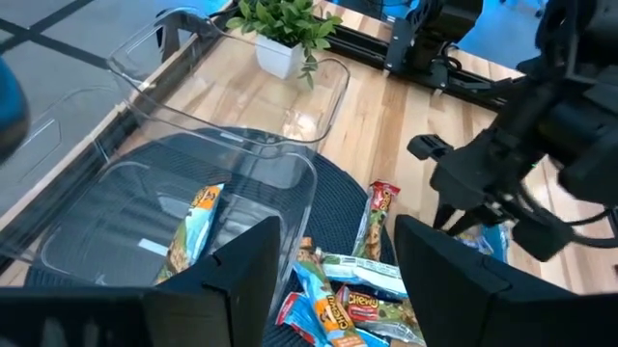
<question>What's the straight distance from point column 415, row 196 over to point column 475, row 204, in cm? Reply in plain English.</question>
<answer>Point column 415, row 196 and point column 475, row 204 sit about 16.2 cm from each other.</answer>
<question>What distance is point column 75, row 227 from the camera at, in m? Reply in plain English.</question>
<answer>From where the picture was taken, point column 75, row 227 is about 0.327 m away.</answer>
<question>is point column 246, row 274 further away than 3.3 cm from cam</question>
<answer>Yes</answer>
